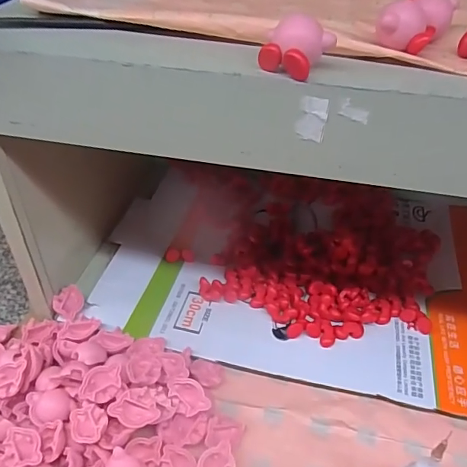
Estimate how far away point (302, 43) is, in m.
0.238
